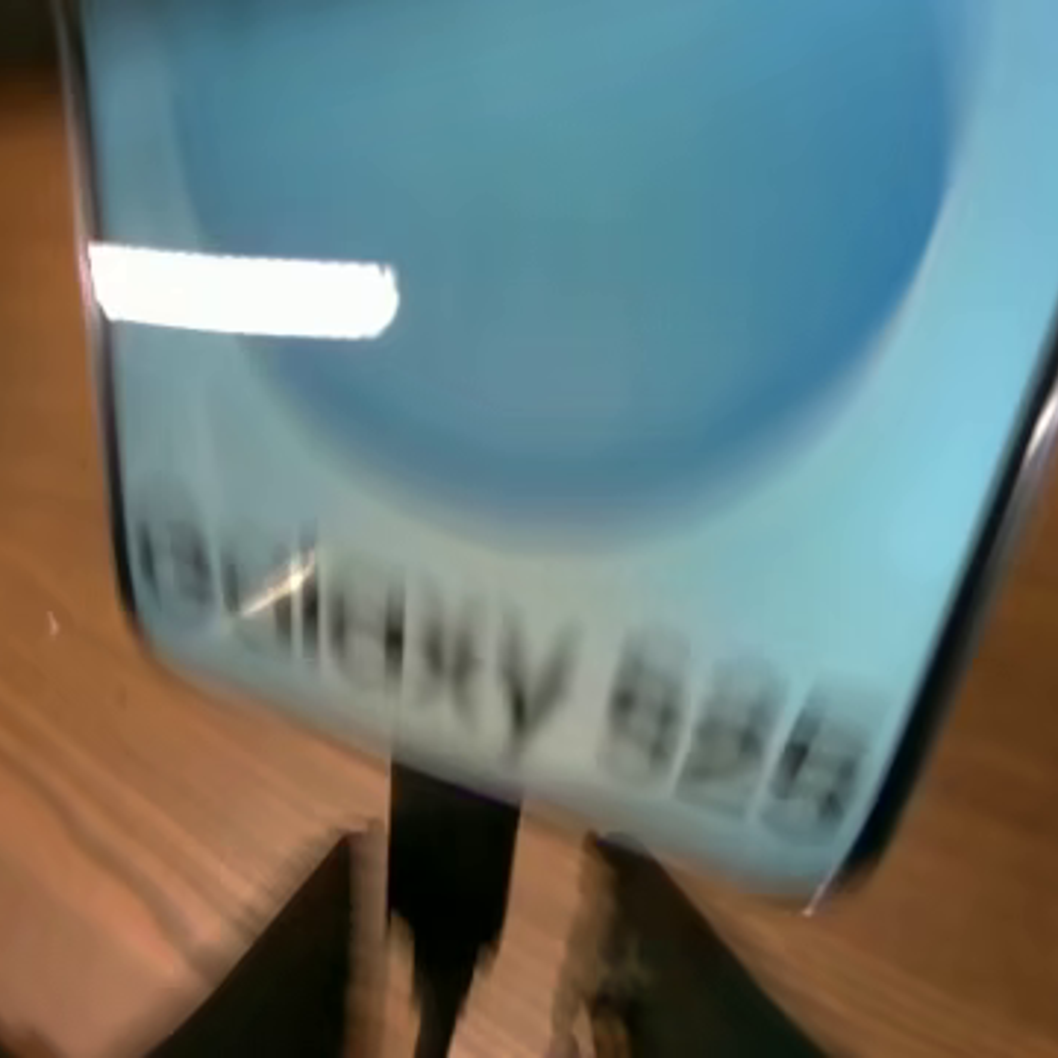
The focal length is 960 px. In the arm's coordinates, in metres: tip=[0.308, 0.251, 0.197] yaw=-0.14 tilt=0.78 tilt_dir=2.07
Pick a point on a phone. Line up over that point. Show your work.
Phone: pixel (603, 292)
Spot straight below the gripper: (870, 760)
Offset right in the picture ≈ 0.026 m (measured parallel to the ground, though from here the point appears left of the landing spot)
Offset up in the picture ≈ 0.044 m
Picture right, in the arm's axes = (cos(yaw), sin(yaw)) = (cos(-0.14), sin(-0.14)) = (0.990, -0.140)
Picture up, in the arm's axes = (-sin(yaw), cos(yaw)) = (0.140, 0.990)
Move = offset right × picture right + offset up × picture up = 0.026 × (0.990, -0.140) + 0.044 × (0.140, 0.990) = (0.032, 0.040) m
New position = tip + move = (0.308, 0.251) + (0.032, 0.040) = (0.340, 0.291) m
Distance to move = √(0.032² + 0.040²) = 0.051 m
Lined up before moving (within 0.02 m)? 0.051 ≥ 0.02, so no
